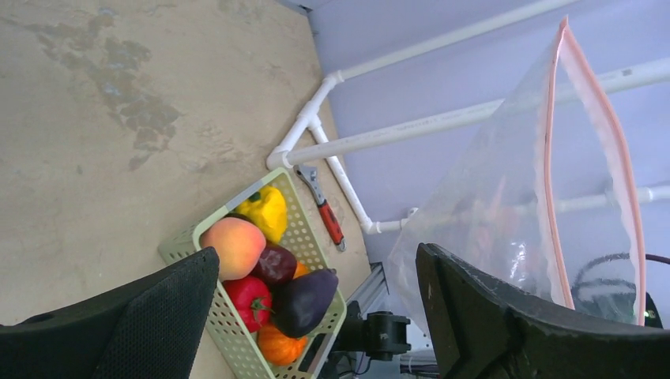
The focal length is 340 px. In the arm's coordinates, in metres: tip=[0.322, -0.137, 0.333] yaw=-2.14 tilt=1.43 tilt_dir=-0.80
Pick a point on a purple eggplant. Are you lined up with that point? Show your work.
Purple eggplant: pixel (303, 298)
Going straight down, the gripper lands at: (17, 302)
Gap right in the picture ≈ 0.281 m
Gap up in the picture ≈ 0.035 m
Picture right, in the arm's axes = (cos(yaw), sin(yaw)) = (cos(-2.14), sin(-2.14)) = (-0.539, -0.842)
Picture up, in the arm's axes = (-sin(yaw), cos(yaw)) = (0.842, -0.539)
Move = gap right * picture right + gap up * picture up = 0.281 * (-0.539, -0.842) + 0.035 * (0.842, -0.539) = (-0.122, -0.255) m
Goal = tip + move = (0.322, -0.137) + (-0.122, -0.255) = (0.200, -0.392) m
Length of the move = sqrt((-0.122)^2 + (-0.255)^2) = 0.283 m
Lined up (within 0.02 m)? 0.283 >= 0.02, so no
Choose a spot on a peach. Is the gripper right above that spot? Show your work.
Peach: pixel (233, 236)
Going straight down, the gripper lands at: (17, 302)
Gap right in the picture ≈ 0.132 m
Gap up in the picture ≈ 0.081 m
Picture right, in the arm's axes = (cos(yaw), sin(yaw)) = (cos(-2.14), sin(-2.14)) = (-0.539, -0.842)
Picture up, in the arm's axes = (-sin(yaw), cos(yaw)) = (0.842, -0.539)
Move = gap right * picture right + gap up * picture up = 0.132 * (-0.539, -0.842) + 0.081 * (0.842, -0.539) = (-0.003, -0.155) m
Goal = tip + move = (0.322, -0.137) + (-0.003, -0.155) = (0.319, -0.292) m
Length of the move = sqrt((-0.003)^2 + (-0.155)^2) = 0.155 m
Lined up (within 0.02 m)? 0.155 >= 0.02, so no
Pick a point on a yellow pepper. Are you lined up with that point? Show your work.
Yellow pepper: pixel (264, 207)
Going straight down, the gripper lands at: (17, 302)
Gap right in the picture ≈ 0.219 m
Gap up in the picture ≈ 0.160 m
Picture right, in the arm's axes = (cos(yaw), sin(yaw)) = (cos(-2.14), sin(-2.14)) = (-0.539, -0.842)
Picture up, in the arm's axes = (-sin(yaw), cos(yaw)) = (0.842, -0.539)
Move = gap right * picture right + gap up * picture up = 0.219 * (-0.539, -0.842) + 0.160 * (0.842, -0.539) = (0.017, -0.271) m
Goal = tip + move = (0.322, -0.137) + (0.017, -0.271) = (0.339, -0.408) m
Length of the move = sqrt(0.017^2 + (-0.271)^2) = 0.272 m
Lined up (within 0.02 m)? 0.272 >= 0.02, so no
